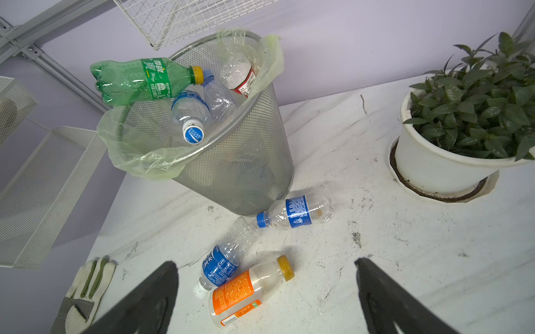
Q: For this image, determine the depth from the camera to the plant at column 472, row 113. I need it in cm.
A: 22.7 cm.
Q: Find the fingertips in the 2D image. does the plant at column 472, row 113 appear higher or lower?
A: Higher.
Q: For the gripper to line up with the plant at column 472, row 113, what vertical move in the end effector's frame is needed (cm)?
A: Up 3.5 cm.
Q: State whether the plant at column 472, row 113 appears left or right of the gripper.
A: Right.
